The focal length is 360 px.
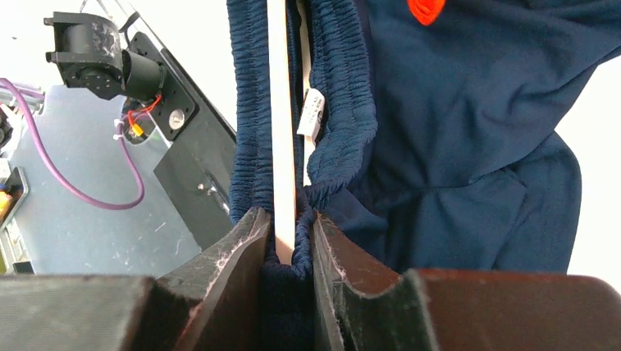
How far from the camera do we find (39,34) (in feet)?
1.253

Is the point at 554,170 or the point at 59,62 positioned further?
the point at 59,62

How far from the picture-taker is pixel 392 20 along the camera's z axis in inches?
13.50

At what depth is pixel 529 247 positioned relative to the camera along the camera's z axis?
292mm

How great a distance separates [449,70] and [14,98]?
0.789m

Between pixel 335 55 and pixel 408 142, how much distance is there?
170mm

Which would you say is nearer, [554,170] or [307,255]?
[307,255]

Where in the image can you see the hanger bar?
(280, 97)

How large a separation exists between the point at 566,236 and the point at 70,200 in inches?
28.49

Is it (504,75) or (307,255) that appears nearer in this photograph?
(307,255)

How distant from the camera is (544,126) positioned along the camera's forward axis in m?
0.286

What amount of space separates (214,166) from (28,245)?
0.516m

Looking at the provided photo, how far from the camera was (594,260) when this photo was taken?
282 millimetres

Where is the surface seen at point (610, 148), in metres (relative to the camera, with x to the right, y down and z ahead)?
(0.232, -0.021, 0.281)

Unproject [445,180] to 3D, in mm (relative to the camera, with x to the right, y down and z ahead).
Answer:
(115, 4, 307)

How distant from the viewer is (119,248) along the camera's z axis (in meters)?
0.546

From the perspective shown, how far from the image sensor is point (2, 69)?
376 millimetres

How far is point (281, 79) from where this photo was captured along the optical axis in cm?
13.8
